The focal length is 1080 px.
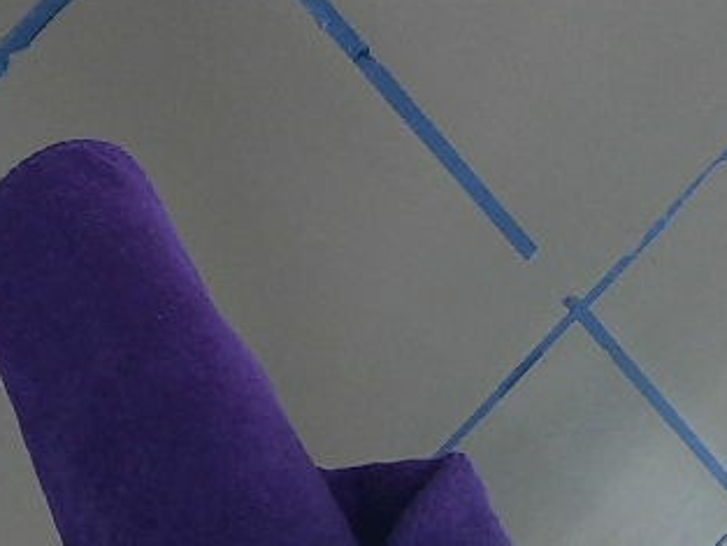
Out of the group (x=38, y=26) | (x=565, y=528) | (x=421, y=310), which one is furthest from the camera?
(x=565, y=528)

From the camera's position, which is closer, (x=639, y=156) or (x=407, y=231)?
(x=407, y=231)

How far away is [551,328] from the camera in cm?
69.0

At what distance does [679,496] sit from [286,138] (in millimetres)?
549

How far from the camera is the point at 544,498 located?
788mm

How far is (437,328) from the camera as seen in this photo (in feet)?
2.067

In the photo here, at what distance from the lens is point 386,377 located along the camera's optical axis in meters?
0.628

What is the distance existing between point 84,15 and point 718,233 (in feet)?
1.567

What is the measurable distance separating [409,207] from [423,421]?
16.1cm

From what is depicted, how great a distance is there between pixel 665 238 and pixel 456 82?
0.234m

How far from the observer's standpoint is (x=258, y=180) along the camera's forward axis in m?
0.504

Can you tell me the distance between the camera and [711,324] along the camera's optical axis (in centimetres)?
79.0

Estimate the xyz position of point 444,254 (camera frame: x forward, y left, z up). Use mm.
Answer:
(601, -45, 10)

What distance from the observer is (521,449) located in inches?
29.16

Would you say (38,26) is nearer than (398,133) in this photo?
Yes

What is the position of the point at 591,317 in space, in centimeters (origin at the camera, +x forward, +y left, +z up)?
(70.7, -14.6, -2.8)

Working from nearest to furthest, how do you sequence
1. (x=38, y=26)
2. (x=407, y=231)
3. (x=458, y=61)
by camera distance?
(x=38, y=26), (x=458, y=61), (x=407, y=231)

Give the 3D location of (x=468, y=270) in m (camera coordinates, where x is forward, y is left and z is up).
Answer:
(0.619, -0.059, 0.002)

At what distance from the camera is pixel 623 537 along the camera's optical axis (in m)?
0.885

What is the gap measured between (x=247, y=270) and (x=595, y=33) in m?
0.224

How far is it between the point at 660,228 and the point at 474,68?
219mm

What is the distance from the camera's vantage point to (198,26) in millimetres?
446
